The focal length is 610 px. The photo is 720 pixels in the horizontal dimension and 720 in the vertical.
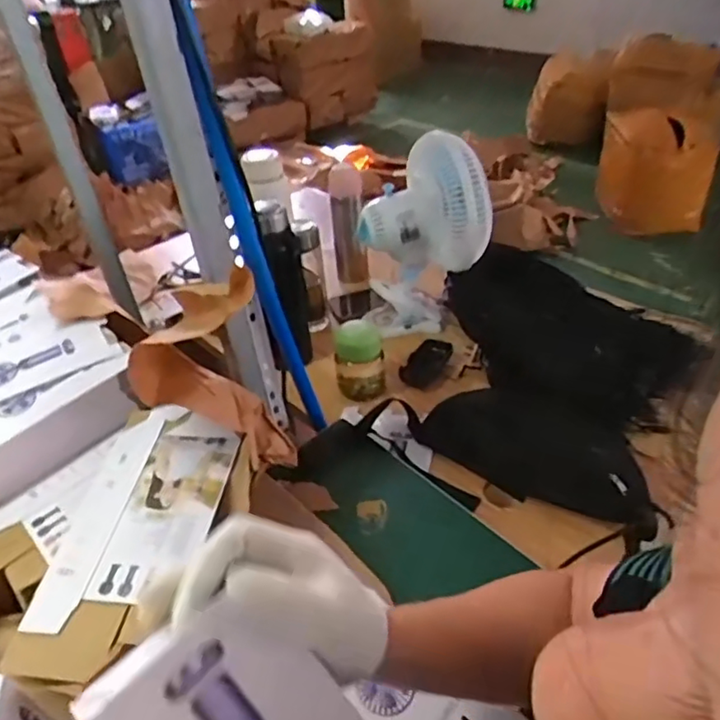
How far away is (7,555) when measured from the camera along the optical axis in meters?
0.605

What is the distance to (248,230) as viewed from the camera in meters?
0.652

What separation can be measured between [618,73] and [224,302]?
1980 mm

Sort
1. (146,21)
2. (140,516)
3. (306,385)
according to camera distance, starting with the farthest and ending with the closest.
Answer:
(306,385), (140,516), (146,21)

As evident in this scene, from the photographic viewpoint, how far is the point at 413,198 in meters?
0.858

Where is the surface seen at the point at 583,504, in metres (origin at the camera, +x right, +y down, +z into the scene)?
(0.254, 0.164, 0.687)

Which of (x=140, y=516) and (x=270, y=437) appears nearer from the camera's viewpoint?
(x=140, y=516)

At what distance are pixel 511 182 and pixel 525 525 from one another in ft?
6.261

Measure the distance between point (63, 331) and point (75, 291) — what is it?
0.271ft

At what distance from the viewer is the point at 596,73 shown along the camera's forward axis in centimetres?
247.9

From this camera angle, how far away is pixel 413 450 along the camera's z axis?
0.806 metres

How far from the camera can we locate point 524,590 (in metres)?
0.444

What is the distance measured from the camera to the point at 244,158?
1150 millimetres

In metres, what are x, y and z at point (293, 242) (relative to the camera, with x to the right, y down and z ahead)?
(-0.099, -0.175, 0.905)

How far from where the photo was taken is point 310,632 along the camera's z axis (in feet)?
1.047

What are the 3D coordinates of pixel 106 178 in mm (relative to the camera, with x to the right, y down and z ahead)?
(-1040, -746, 2487)

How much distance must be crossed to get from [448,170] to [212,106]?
366mm

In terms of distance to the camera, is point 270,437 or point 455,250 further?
point 455,250

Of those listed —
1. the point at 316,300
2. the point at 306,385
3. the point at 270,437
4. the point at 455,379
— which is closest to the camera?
the point at 270,437

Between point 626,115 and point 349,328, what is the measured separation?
1617 millimetres

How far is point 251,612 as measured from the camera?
306 millimetres

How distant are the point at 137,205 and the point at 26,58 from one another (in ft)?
6.032

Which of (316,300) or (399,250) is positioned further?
(316,300)
